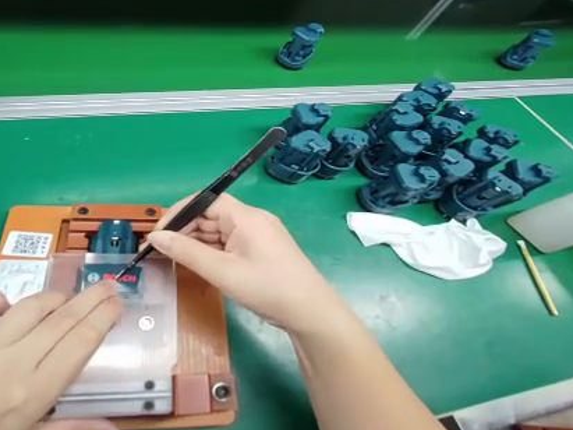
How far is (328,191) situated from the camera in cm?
51.8

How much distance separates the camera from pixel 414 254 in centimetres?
49.7

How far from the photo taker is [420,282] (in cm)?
49.6

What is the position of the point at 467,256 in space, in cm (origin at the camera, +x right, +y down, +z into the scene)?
(16.3, 4.2, 49.6)

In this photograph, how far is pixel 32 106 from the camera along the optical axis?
0.463 m

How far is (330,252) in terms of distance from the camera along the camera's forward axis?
480 mm

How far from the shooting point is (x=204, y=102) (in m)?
0.522

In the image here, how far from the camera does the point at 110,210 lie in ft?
1.182

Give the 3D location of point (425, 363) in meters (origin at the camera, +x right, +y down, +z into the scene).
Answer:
(0.108, 0.153, 0.474)

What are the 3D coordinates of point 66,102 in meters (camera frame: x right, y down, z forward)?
(-0.274, -0.178, 0.493)

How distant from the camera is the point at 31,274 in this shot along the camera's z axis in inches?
13.90

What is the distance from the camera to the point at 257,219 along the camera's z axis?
0.299m
